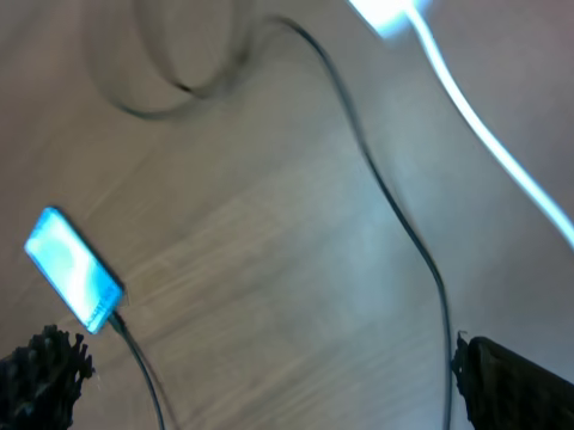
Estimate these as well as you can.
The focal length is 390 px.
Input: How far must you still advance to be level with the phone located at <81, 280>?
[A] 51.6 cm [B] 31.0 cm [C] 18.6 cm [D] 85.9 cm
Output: B
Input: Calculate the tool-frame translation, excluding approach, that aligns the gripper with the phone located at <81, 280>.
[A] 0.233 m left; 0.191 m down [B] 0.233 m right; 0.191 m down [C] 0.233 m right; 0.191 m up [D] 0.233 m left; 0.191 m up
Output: A
